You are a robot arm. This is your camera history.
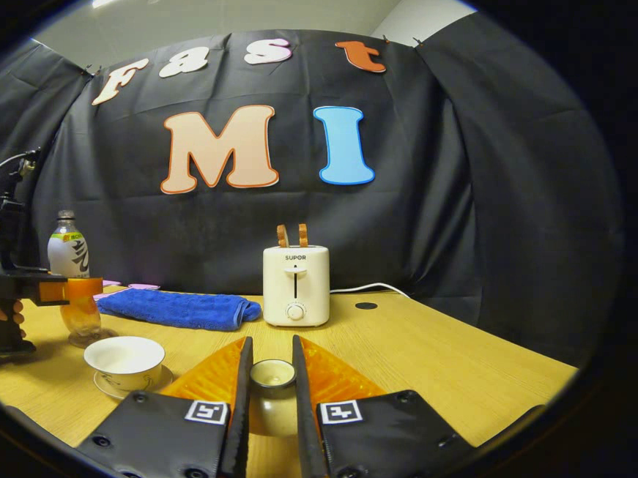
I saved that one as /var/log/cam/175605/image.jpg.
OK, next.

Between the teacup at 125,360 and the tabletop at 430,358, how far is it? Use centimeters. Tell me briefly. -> 37.0 centimetres or so.
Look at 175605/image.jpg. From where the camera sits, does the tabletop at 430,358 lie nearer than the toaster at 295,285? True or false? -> True.
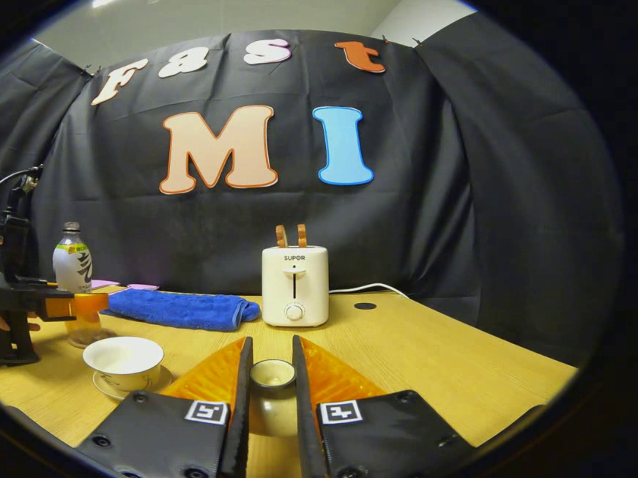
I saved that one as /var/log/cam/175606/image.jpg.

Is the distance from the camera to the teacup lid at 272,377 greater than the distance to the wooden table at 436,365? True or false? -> False.
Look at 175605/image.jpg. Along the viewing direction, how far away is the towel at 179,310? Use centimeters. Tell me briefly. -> Around 41.0 centimetres.
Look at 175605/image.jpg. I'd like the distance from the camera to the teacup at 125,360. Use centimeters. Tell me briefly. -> About 14.1 centimetres.
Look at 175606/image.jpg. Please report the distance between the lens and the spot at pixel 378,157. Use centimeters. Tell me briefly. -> Depth: 67.6 centimetres.
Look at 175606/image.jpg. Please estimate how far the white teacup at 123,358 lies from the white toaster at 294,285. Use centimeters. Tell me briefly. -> Roughly 31.1 centimetres.
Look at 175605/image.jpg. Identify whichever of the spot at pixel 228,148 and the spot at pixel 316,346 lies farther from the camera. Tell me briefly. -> The spot at pixel 228,148.
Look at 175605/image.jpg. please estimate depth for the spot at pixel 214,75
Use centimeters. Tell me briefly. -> Maybe 65.2 centimetres.
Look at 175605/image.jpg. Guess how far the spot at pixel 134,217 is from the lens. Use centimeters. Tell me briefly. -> Roughly 62.8 centimetres.
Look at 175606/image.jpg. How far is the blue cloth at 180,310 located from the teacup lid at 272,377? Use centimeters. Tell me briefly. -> roughly 41.0 centimetres
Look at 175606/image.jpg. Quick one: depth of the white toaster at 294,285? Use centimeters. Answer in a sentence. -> It's 41.6 centimetres away.
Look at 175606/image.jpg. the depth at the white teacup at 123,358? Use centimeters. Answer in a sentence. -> The camera is 14.0 centimetres from the white teacup at 123,358.
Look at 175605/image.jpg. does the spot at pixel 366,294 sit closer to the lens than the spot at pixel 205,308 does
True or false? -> False.
